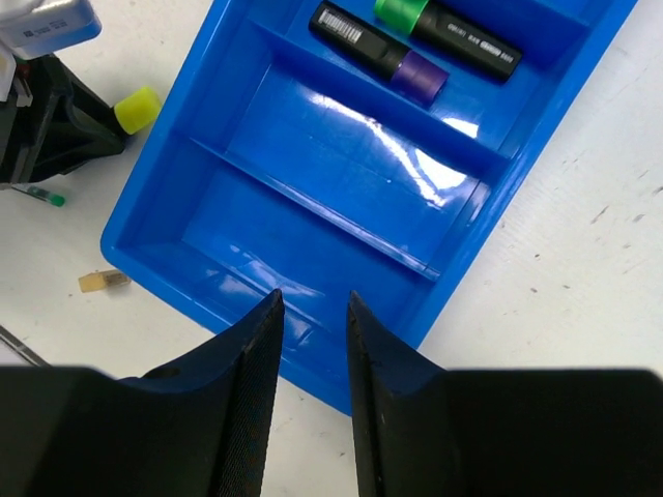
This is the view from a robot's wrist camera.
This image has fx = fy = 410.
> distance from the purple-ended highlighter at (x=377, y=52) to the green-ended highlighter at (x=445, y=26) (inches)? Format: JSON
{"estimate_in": 1.9}
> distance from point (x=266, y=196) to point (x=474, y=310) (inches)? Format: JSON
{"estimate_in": 7.1}
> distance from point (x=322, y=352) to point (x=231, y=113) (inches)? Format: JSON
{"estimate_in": 7.3}
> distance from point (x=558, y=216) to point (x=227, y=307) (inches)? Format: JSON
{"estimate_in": 9.4}
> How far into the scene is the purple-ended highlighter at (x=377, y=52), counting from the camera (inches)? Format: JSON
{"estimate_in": 10.9}
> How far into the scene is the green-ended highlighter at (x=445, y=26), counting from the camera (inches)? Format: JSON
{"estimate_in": 10.6}
